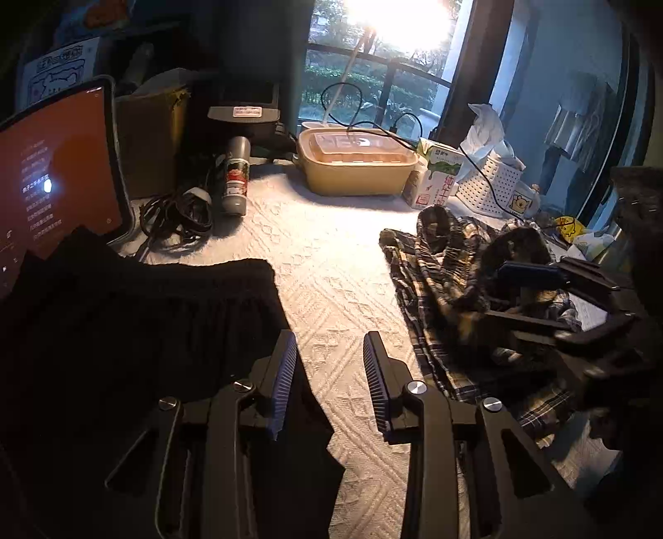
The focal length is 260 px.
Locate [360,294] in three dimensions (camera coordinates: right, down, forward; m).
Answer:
(0.026, 0.017, 0.215)

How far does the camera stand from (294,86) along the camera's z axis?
0.959 feet

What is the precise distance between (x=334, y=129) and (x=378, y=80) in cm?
168.7

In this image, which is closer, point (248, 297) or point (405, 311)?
point (248, 297)

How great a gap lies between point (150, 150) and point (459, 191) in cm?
52.4

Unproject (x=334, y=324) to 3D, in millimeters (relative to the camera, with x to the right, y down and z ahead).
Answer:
(3, 37, 188)

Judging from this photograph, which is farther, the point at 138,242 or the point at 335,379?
the point at 138,242

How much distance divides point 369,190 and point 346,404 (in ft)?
0.92

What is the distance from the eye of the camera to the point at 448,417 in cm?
6.0

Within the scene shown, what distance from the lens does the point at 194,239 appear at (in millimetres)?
220

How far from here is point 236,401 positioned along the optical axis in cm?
7.0

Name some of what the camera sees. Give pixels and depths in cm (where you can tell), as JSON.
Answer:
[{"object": "cream lidded container", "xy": [356, 166], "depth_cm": 29.5}, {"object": "milk carton", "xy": [435, 178], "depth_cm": 33.8}, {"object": "white textured tablecloth", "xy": [332, 265], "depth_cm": 23.4}, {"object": "black garment", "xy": [145, 331], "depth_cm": 12.2}, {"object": "tablet", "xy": [58, 174]}, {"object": "white perforated basket", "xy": [476, 193], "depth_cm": 40.1}]

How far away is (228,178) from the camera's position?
0.755ft

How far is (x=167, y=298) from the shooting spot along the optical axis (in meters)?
0.14

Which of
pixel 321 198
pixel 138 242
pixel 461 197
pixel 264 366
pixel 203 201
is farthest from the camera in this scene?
pixel 461 197

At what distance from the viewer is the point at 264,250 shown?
231 millimetres

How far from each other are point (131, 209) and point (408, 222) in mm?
330

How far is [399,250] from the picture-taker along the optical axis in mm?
244
